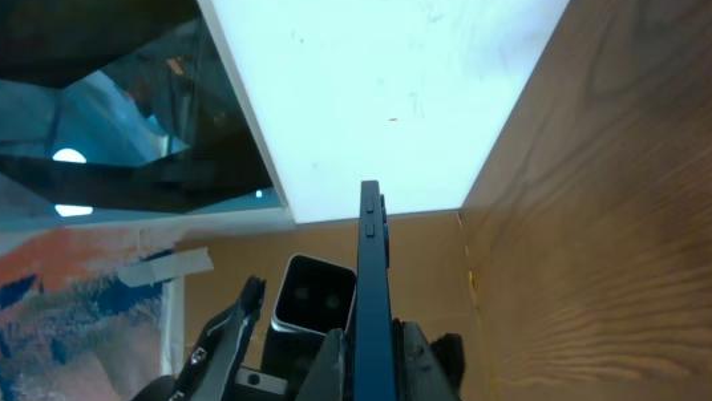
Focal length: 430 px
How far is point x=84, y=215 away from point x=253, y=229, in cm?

I get 36 centimetres.

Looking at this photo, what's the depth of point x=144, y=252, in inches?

It's 35 inches away.

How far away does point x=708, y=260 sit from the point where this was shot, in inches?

11 inches.

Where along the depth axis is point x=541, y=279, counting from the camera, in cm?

The depth is 56 centimetres.

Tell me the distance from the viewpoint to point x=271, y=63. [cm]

Estimated at 50 centimetres.

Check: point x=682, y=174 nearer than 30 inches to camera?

Yep.

